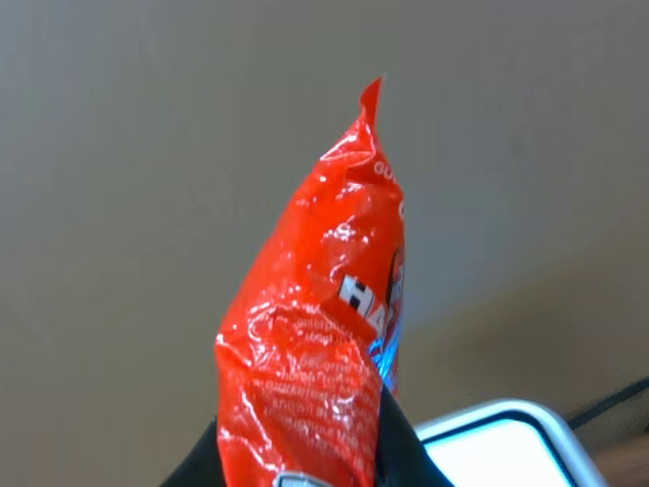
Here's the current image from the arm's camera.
Which sits closer to the camera, point [261, 444] or point [318, 110], in this frame?
[A] point [261, 444] [B] point [318, 110]

[A]

In this picture, how far from the camera is point [544, 369]?
[A] 0.064 m [B] 0.173 m [C] 0.284 m [D] 0.105 m

[C]

Which is more close to camera, point [638, 34] or point [188, 406]?
[A] point [188, 406] [B] point [638, 34]

[B]

What distance separates point [445, 225] from the camera?
[A] 0.125 m [B] 0.388 m [C] 0.182 m [D] 0.266 m

[D]

what's the real distance point [544, 369] to point [445, 225]
[A] 0.117 m [B] 0.168 m [C] 0.081 m [D] 0.243 m

[A]

Point [425, 107] is less than 0.1 m from camera, true?
[A] Yes [B] No

[B]

What distance separates point [638, 34] from point [261, 444]?
[A] 0.033 m [B] 0.288 m [C] 0.140 m [D] 0.068 m

[B]

